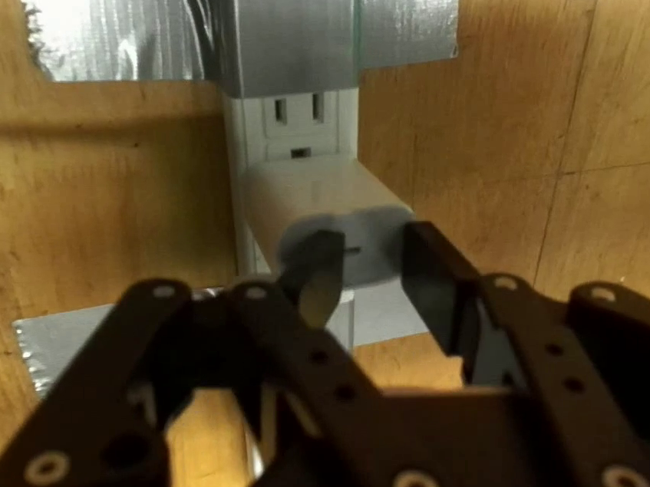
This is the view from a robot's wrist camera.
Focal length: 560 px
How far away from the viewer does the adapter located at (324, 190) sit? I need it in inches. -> Approx. 6.9 inches.
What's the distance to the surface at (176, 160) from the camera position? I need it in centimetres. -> Approx. 21.1 centimetres.
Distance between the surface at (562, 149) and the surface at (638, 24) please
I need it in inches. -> Approx. 2.3 inches.
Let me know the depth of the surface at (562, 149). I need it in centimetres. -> Approx. 26.4 centimetres.
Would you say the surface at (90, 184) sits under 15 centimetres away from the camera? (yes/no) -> No.
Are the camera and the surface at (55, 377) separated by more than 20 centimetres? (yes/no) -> Yes.
